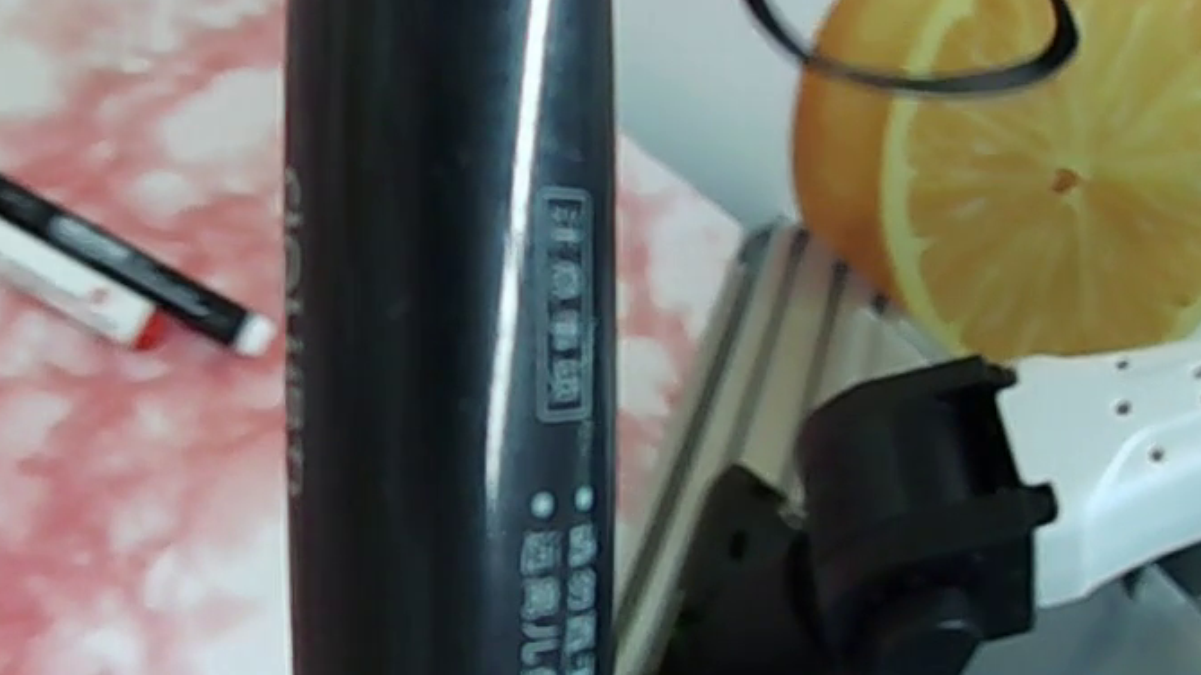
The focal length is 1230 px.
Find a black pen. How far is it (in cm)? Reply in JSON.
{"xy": [442, 377], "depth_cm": 4.7}
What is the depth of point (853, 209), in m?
0.643
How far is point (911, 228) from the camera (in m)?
0.638
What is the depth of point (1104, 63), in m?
0.534
